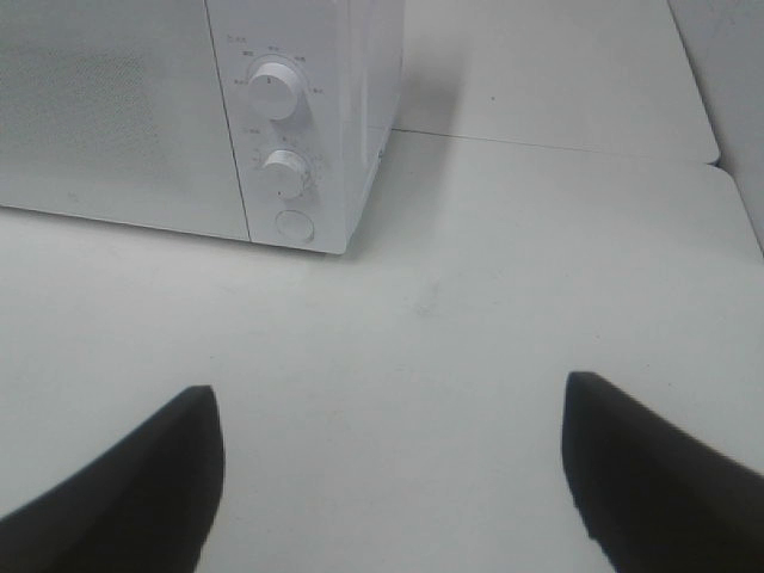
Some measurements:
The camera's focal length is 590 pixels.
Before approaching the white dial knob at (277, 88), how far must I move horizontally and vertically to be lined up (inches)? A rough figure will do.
3 inches left / 1 inch up
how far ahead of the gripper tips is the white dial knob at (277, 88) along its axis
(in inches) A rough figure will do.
13 inches
